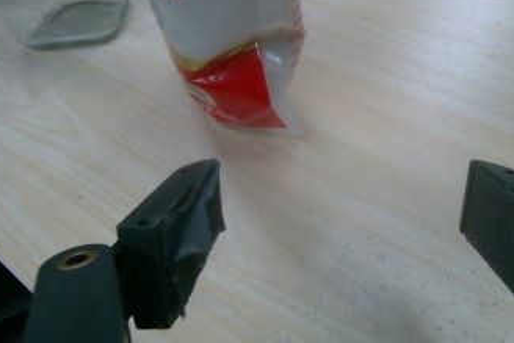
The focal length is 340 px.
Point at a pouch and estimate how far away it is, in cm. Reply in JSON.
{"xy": [229, 38], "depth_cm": 12.9}
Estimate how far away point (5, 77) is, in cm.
23.7
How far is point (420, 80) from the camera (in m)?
0.213
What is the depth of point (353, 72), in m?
0.221
